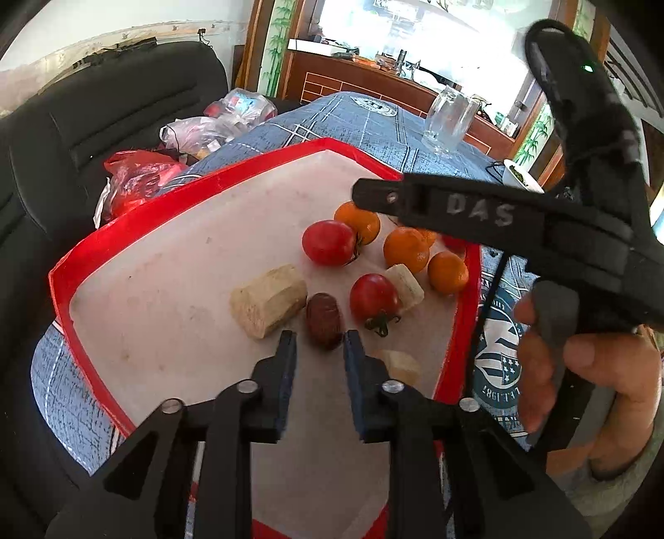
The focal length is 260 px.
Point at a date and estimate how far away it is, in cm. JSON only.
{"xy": [324, 320], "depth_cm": 12.8}
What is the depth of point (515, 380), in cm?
15.8
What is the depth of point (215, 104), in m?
0.78
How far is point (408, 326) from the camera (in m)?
0.16
